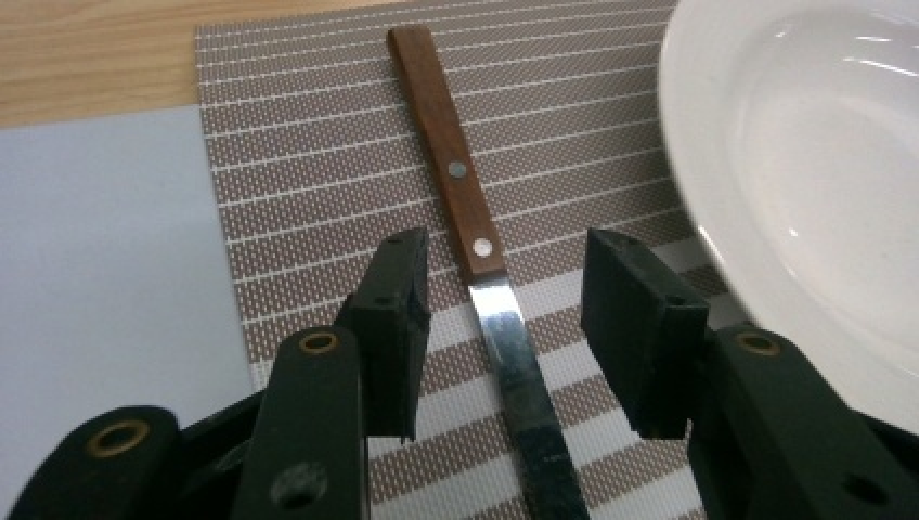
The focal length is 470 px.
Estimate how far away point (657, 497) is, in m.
0.139
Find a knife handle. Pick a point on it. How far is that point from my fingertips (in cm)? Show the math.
Where the fingertips would meet: at (501, 268), depth ≈ 11.2 cm
Knife handle: at (477, 248), depth ≈ 15.2 cm
Forward = object depth - fingertip depth = 15.2 - 11.2 = 4.0 cm
Right of the fingertips ≈ -0.4 cm
Down from the fingertips ≈ -0.6 cm
Distance = sqrt(forward^2 + right^2 + down^2) = sqrt(4.0^2 + (-0.4)^2 + (-0.6)^2) = 4.1 cm
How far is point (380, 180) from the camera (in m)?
0.161
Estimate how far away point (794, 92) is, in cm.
19.2
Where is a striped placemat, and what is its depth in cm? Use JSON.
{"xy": [324, 187], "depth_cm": 15.7}
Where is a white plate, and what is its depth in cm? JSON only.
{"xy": [790, 72], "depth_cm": 18.9}
